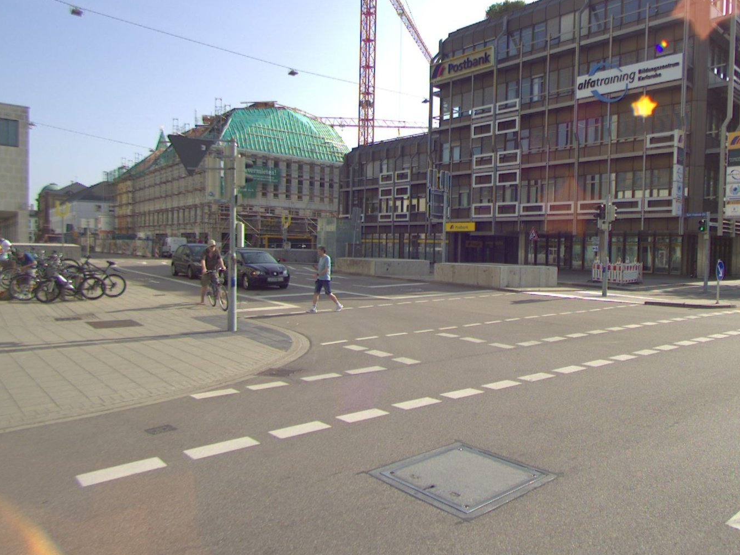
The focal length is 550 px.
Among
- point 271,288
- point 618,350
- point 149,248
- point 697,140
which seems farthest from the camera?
point 149,248

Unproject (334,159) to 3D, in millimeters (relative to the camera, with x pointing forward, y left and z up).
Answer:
(76845, 4829, 15919)

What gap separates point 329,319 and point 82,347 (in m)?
5.21

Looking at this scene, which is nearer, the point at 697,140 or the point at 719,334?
the point at 719,334

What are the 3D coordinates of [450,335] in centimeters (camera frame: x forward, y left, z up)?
(1027, -152, -105)

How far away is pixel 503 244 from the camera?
52.8m

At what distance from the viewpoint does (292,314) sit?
45.9 feet

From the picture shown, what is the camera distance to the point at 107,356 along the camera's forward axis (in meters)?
8.54

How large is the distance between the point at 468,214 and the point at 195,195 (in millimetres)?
39335

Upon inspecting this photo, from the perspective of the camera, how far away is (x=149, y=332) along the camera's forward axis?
1074 centimetres

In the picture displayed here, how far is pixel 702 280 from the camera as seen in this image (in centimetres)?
2973

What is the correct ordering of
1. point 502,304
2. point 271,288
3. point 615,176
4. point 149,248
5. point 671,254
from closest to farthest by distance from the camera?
point 502,304 → point 271,288 → point 615,176 → point 671,254 → point 149,248

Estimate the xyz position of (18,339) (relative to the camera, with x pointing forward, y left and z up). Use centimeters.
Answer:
(992, 589, -100)

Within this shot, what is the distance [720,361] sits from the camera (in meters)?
7.55

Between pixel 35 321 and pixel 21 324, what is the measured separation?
0.47 meters

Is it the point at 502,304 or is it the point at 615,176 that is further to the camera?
the point at 615,176

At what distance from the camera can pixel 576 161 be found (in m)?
38.0

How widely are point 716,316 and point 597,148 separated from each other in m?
28.1

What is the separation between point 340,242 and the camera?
166ft

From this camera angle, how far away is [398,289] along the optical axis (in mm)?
20272

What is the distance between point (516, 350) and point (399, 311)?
556 centimetres

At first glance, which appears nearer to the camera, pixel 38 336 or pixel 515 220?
pixel 38 336

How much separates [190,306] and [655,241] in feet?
125
